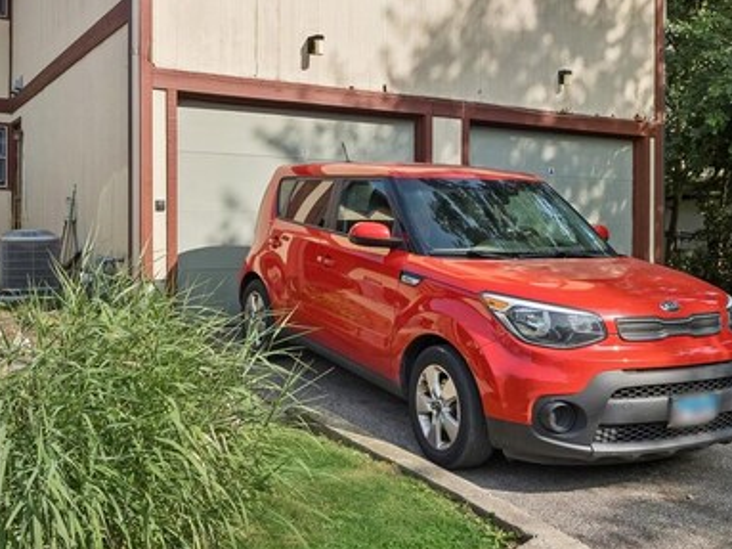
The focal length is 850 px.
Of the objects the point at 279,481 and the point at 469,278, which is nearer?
the point at 279,481

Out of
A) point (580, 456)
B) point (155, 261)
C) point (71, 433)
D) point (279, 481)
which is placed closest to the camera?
point (71, 433)

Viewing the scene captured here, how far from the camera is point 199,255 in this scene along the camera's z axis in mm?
8886

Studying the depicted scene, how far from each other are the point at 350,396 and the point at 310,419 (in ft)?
3.02

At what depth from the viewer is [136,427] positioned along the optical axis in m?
3.06

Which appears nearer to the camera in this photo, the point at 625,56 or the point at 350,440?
the point at 350,440

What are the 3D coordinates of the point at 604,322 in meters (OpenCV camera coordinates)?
(1.20, 0.24, 4.38)

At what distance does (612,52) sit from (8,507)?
431 inches

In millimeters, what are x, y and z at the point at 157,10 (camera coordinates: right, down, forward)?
(-2073, -2625, 8250)

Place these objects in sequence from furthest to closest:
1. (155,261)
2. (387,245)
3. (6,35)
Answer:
(6,35) → (155,261) → (387,245)

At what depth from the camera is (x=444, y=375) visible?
479 centimetres

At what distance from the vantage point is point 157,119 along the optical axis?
828 centimetres

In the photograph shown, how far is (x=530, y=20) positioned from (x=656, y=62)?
7.99ft

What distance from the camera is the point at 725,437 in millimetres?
4698

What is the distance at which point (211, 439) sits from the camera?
3.22 meters

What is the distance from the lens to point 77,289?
3.45 meters

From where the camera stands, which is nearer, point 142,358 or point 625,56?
point 142,358

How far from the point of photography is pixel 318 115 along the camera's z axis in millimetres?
9573

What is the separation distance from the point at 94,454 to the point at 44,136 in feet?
34.6

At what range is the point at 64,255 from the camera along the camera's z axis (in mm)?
10574

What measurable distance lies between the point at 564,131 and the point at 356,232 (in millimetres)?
7050

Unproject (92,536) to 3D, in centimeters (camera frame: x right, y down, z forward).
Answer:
(-94, 90, 287)

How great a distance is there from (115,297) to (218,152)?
5615 mm
